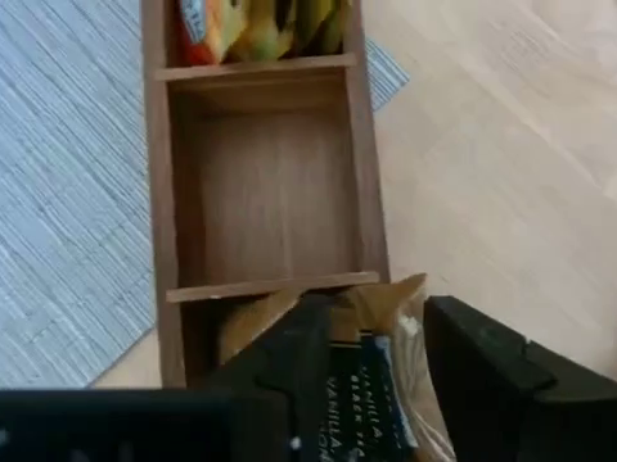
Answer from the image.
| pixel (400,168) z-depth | 18.2 centimeters |
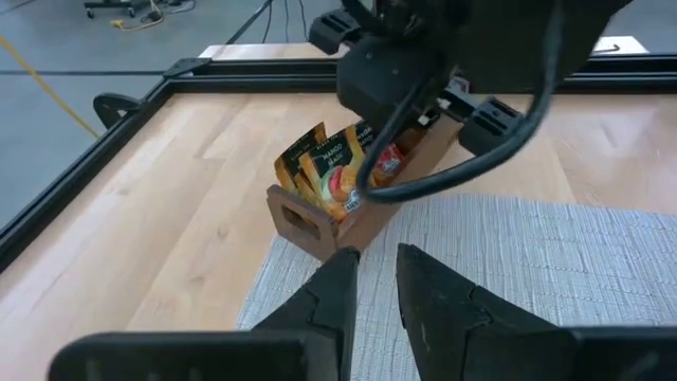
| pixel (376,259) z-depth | 29.6 centimeters |
